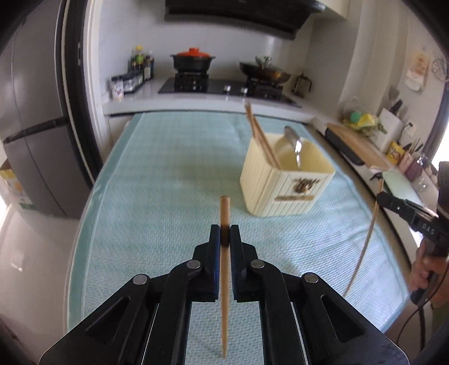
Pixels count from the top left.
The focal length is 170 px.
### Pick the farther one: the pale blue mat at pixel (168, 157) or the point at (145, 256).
pale blue mat at pixel (168, 157)

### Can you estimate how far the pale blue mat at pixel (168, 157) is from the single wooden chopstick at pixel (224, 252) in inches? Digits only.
14.9

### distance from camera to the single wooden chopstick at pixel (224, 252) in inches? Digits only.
4.6

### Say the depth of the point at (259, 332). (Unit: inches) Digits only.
7.3

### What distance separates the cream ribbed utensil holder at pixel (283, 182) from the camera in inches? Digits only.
10.9

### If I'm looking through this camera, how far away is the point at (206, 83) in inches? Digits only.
32.1

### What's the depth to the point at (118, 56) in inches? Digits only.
23.0

